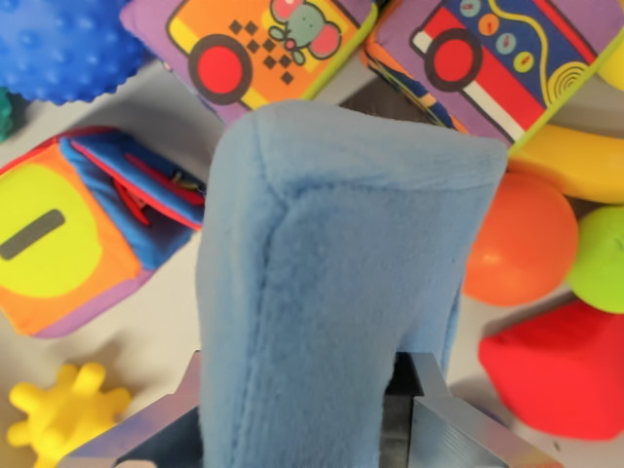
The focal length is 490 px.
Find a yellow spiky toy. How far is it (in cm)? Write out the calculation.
Location: (70, 413)
Edge pixels: (9, 444), (104, 377)
Apparent span = √((104 − 9)² + (444 − 377)²) = 116 px
True span ≈ 7.6 cm
Distance = focal length × true span / apparent span = 490 × 7.6 / 116 = 32.1 cm
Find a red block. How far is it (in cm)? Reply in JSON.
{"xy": [553, 366], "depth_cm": 28.6}
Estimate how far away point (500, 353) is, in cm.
30.4
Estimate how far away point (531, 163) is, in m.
0.260
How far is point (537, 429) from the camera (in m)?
0.326
